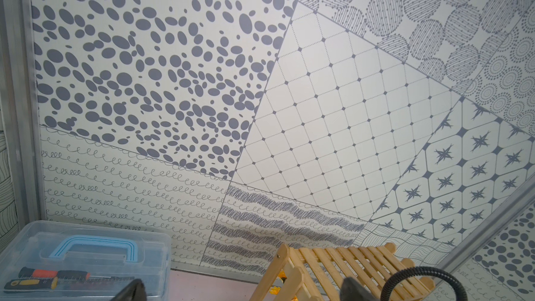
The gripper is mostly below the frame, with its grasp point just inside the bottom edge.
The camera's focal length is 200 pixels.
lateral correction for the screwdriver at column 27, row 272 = Left
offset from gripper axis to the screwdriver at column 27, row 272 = Left 34.9 cm and down 19.0 cm
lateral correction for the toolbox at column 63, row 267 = Left
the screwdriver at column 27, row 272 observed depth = 32.6 cm
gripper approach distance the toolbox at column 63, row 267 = 18.2 cm
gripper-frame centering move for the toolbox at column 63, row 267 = Left 31.0 cm and down 20.2 cm
